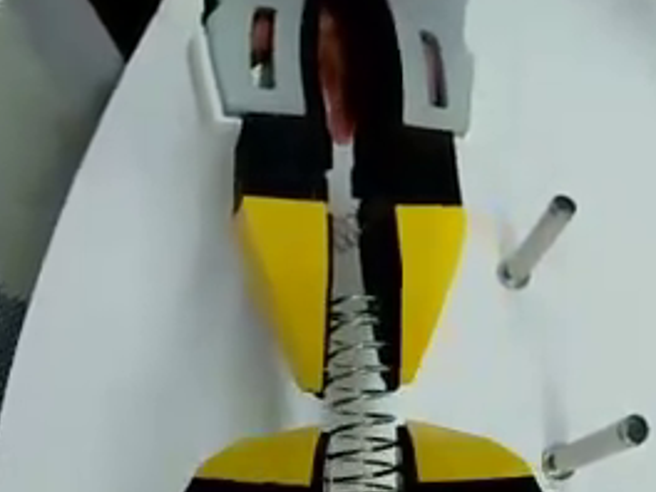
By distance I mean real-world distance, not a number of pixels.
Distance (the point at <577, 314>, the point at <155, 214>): 21.2 cm
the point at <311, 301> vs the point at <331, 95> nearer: the point at <311, 301>
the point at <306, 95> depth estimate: 13.2 cm
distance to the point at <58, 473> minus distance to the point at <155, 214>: -7.2 cm
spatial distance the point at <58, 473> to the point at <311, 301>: 13.6 cm
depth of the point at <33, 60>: 24.0 cm
